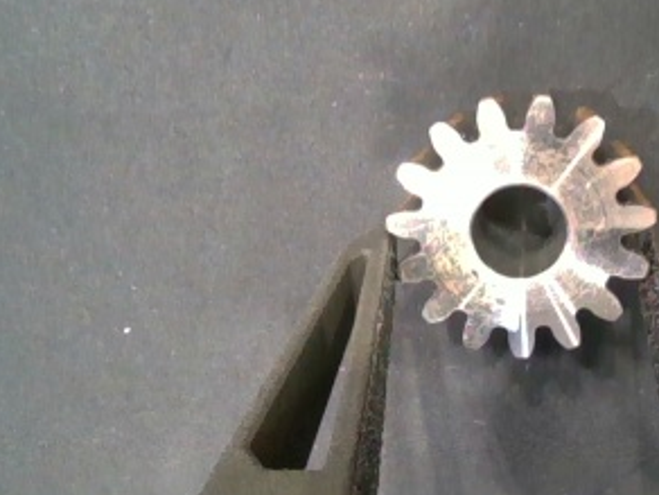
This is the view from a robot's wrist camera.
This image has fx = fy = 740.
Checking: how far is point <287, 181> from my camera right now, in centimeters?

14.7 cm

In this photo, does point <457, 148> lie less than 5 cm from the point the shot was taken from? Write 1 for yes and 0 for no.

0

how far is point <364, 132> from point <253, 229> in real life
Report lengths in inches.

1.2 in

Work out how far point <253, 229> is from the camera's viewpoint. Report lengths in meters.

0.151 m

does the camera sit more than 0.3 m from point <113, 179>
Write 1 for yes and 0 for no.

0

